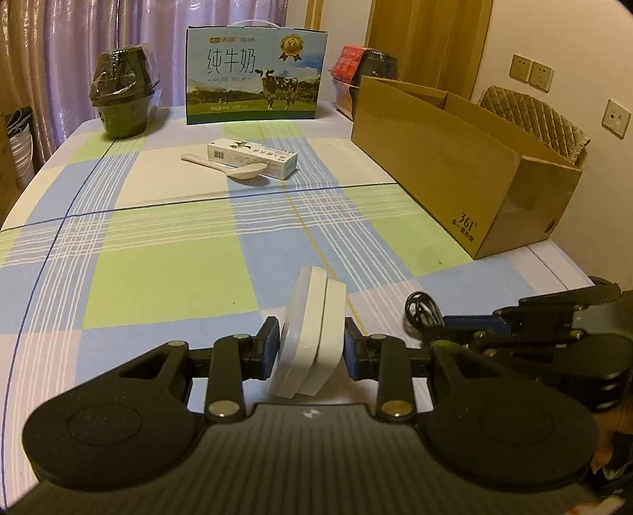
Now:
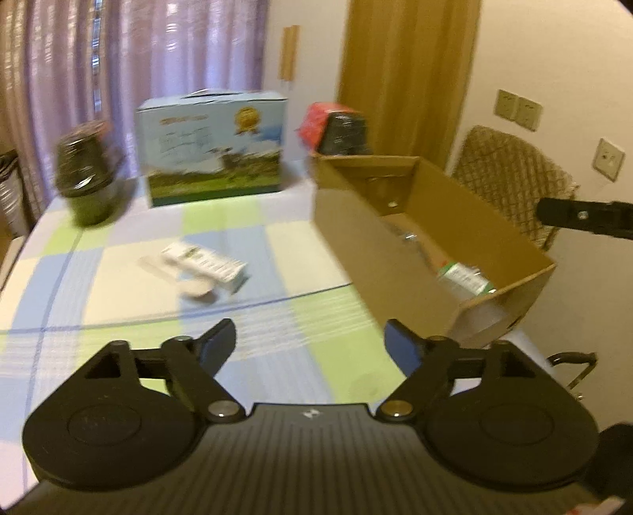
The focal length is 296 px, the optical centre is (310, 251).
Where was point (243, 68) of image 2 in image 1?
hidden
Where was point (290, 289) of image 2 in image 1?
[341, 180]
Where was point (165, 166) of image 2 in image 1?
[208, 83]
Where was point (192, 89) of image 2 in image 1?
hidden
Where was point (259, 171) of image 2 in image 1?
[298, 96]
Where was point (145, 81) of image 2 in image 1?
[167, 38]
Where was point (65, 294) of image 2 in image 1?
[95, 187]
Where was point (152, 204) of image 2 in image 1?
[189, 123]
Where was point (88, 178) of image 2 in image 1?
[129, 86]
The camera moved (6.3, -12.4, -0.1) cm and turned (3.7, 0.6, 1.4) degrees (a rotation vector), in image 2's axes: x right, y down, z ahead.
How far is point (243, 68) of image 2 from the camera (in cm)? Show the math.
Match in image 1: hidden, so can't triangulate
Depth by eye ≈ 119.0 cm
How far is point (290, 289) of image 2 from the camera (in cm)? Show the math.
Match in image 1: (341, 180)
Lens distortion: small
Corrected for the turn = (341, 180) rotated by (-3.7, -0.6, -1.4) degrees = (336, 199)
Shift in y = 199 − 289 = -90 px
Pixels from centre = 199 − 251 = -52 px
Depth = (focal length × move down − pixels from centre × move ahead) ÷ shift = (296 × (-12.4) − (-52) × (-0.1)) ÷ (-90) = (-3670.4 − 5.2) ÷ (-90) = -3675.6 ÷ (-90) = 40.8 cm
